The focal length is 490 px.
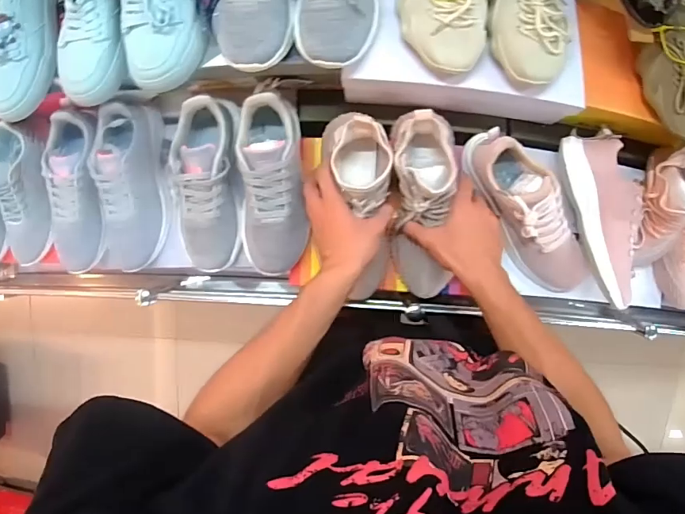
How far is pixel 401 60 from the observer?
1.766 ft

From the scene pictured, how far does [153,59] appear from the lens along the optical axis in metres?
0.501

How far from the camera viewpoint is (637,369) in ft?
4.438

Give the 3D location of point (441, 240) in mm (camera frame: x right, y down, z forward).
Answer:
(112, -20, 548)

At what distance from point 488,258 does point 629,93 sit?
31.2 centimetres

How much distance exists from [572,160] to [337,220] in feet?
1.059

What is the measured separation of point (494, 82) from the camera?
1.755 ft

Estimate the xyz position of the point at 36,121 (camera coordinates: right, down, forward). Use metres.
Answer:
(-0.437, -0.220, 0.597)

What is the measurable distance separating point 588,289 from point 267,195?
0.493 metres

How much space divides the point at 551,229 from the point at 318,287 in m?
0.312

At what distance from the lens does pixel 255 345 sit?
0.475 m

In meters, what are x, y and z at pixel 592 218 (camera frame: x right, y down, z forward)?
(0.327, -0.062, 0.580)

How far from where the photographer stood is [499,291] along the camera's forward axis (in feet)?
1.636

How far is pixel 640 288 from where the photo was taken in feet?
2.165

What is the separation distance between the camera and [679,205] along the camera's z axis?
51.1 cm

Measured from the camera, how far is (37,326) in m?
1.550
